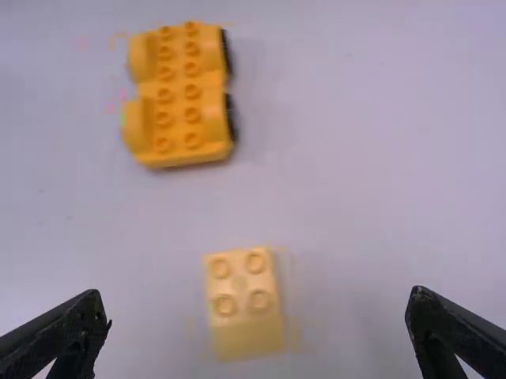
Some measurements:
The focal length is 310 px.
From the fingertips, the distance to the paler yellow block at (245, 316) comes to 1.6 in.
